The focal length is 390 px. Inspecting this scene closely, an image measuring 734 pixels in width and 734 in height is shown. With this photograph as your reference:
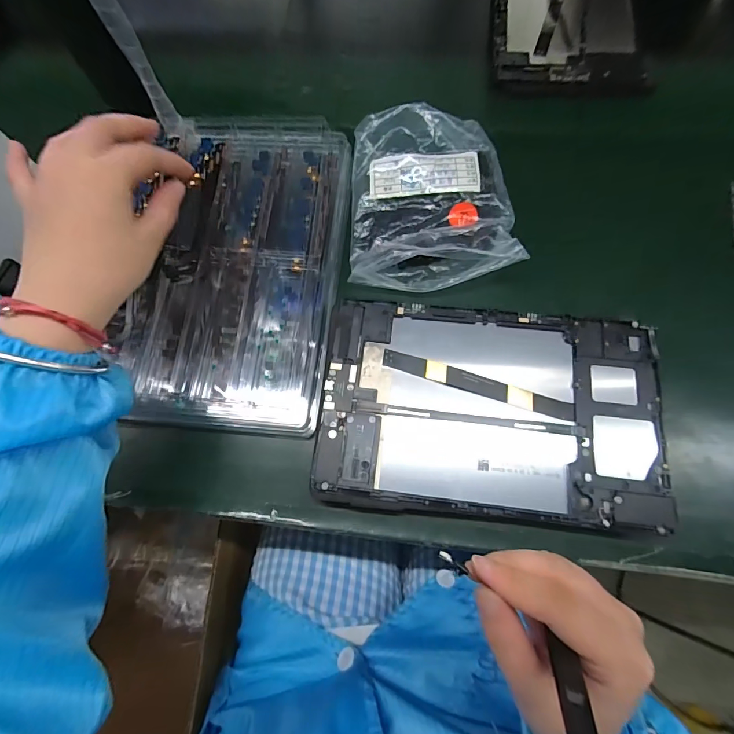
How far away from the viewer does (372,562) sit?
1.471ft

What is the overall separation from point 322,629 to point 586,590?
0.299 meters

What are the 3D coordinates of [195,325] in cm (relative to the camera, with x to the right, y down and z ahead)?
(-13.3, -3.3, 30.1)

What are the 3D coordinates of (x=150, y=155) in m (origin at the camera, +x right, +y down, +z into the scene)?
(-0.128, -0.125, 0.229)

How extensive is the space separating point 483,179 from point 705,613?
1.121 m

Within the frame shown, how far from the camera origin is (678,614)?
92.4cm

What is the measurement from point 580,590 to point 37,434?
0.266 m

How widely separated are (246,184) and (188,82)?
8.20 inches

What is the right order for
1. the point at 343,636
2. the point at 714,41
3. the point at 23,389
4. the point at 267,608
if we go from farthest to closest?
the point at 714,41
the point at 267,608
the point at 343,636
the point at 23,389

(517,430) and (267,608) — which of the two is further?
(267,608)

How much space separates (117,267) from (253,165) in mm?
180

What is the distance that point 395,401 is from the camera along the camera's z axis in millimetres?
284

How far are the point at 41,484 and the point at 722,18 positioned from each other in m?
1.279

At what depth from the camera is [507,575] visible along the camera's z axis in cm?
17.7

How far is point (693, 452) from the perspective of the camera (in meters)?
0.286

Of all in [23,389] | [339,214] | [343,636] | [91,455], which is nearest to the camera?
[23,389]

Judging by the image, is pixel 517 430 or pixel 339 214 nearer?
pixel 517 430

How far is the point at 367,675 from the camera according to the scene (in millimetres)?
322

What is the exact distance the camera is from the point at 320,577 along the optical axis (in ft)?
1.403

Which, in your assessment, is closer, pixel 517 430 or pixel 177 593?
pixel 517 430

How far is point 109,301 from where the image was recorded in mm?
223

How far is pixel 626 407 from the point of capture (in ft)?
0.901

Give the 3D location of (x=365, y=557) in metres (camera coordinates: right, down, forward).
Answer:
(-0.002, 0.220, 0.448)
